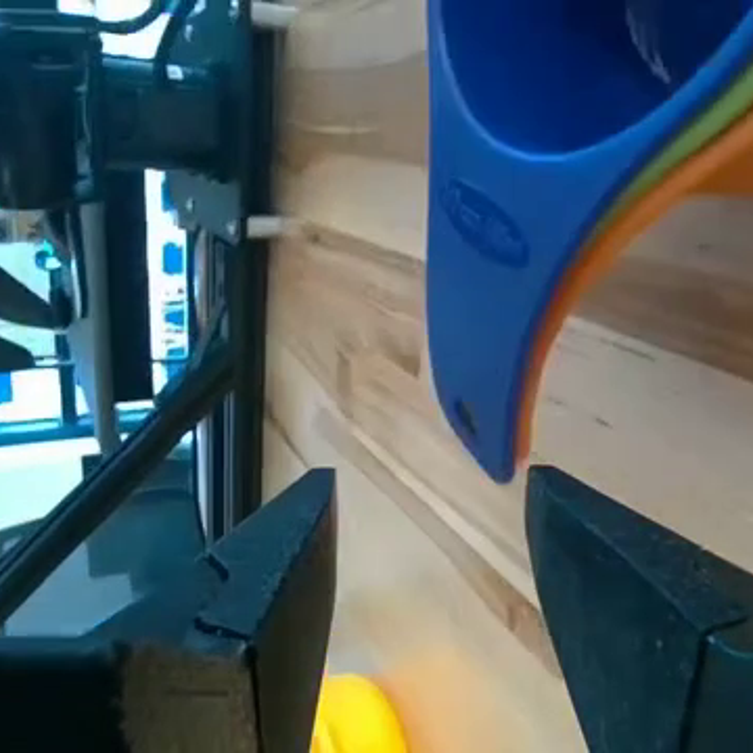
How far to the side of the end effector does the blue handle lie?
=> Roughly 23 mm to the right for the blue handle.
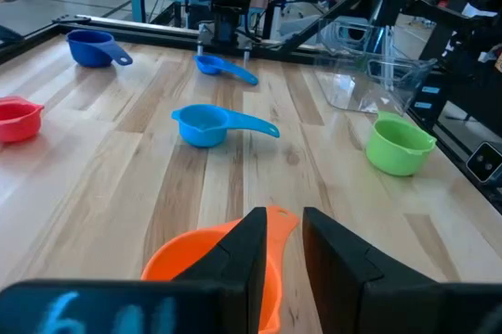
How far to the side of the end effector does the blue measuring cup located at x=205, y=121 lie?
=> Roughly 84 mm to the left for the blue measuring cup located at x=205, y=121.
